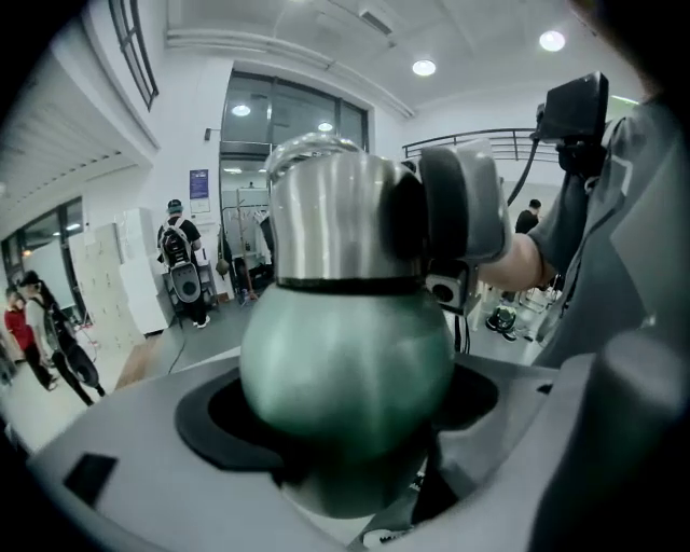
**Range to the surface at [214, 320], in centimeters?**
about 192.6 cm

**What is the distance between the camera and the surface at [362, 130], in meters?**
about 3.778 m

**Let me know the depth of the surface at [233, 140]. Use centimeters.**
about 209.9 cm

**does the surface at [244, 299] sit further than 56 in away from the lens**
yes

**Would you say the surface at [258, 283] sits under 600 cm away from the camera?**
yes

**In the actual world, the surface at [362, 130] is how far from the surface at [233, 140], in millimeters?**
about 3472 mm

